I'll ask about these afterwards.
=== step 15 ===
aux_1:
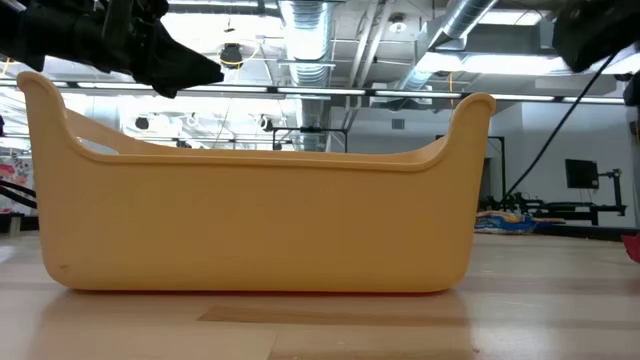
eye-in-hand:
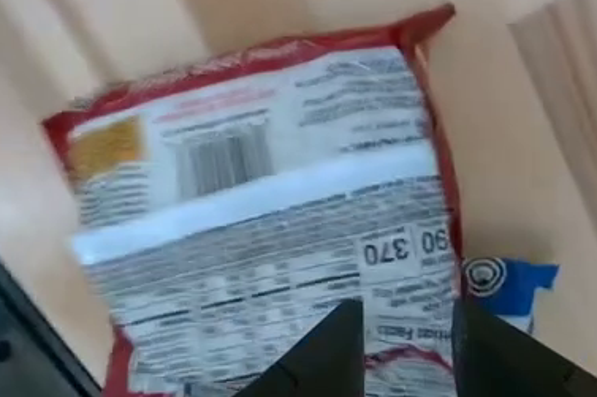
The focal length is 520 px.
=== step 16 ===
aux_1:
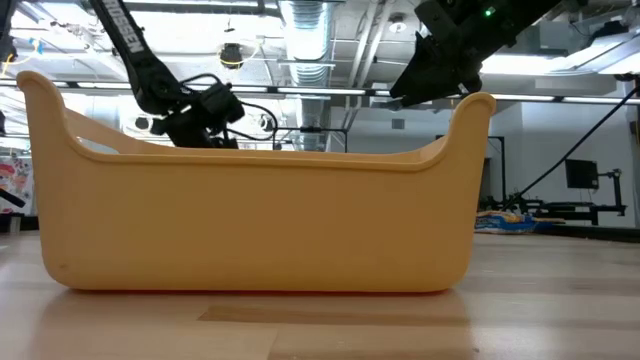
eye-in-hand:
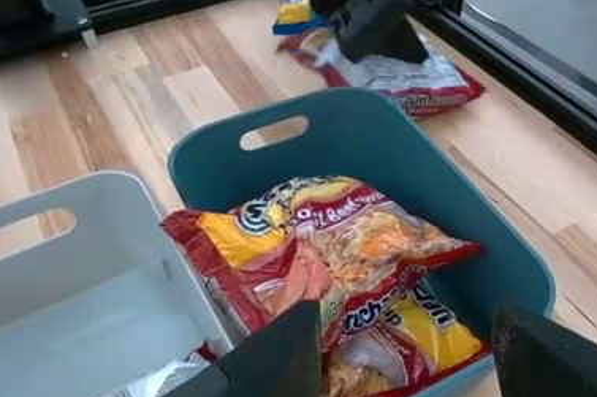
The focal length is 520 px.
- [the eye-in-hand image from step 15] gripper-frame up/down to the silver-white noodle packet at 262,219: Up 0.018 metres.
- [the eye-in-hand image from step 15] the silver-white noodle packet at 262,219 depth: 0.119 metres.
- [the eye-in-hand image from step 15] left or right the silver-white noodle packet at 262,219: Left.
